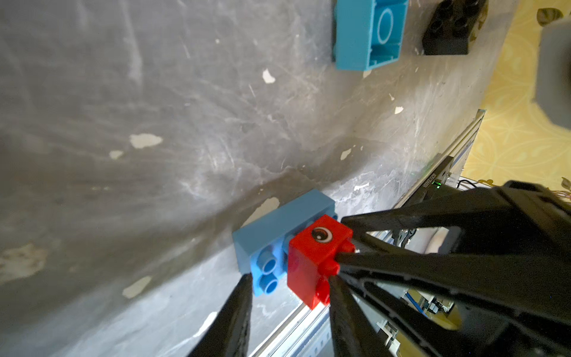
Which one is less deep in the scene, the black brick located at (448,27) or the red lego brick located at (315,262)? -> the red lego brick
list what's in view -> There's a red toy brick, a couple of blue ones, a black one, a black gripper, a worn grey surface and some yellow patterned material at the right.
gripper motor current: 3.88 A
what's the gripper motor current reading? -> The gripper motor current reads 3.88 A.
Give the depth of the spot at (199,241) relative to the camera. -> about 10 cm
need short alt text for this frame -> A black robot gripper at a red toy brick beside a blue one on a scuffed grey surface.
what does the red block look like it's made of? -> It looks like it's made of shiny plastic.
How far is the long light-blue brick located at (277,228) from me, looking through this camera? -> about 11 cm
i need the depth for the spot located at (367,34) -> about 9 cm
